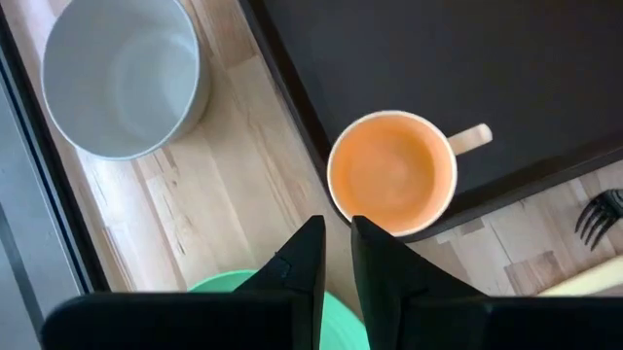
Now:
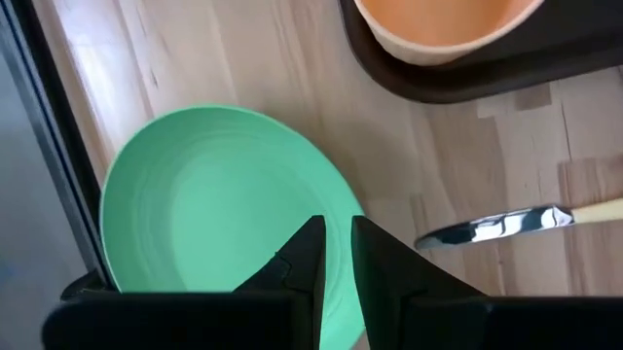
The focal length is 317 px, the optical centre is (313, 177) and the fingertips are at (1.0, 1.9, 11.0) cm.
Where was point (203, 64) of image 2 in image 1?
[222, 233]
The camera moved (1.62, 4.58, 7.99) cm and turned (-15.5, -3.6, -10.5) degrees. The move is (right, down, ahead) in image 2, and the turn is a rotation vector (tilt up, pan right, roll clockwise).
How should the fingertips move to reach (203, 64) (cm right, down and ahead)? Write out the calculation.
Match in image 1: (222, 233)
Lens distortion: small
Without the rotation = (222, 233) rotated by (15.5, 3.6, 10.5) degrees = (243, 131)
Disparity in y = 131 − 64 = 67 px
Pixels from centre = 131 − 177 = -46 px
Depth = (focal length × move down − pixels from centre × move ahead) / disparity = (317 × 4.58 − (-46) × 7.99) / 67 = (1451.86 − (-367.54)) / 67 = 1819.4 / 67 = 27.2 cm
Right of the camera = (x − centre x) × depth / focal length = (203 − 313) × 27.2 / 317 = -9.4 cm
Down from the camera = (y − centre y) × depth / focal length = (64 − 177) × 27.2 / 317 = -9.7 cm
Offset = (right, down, depth) − fingertips = (-9.4, -9.7, 27.2) − (1.0, 1.9, 11.0) = (-10.4, -11.6, 16.2) cm
Would closing now pinch that exact spot? no
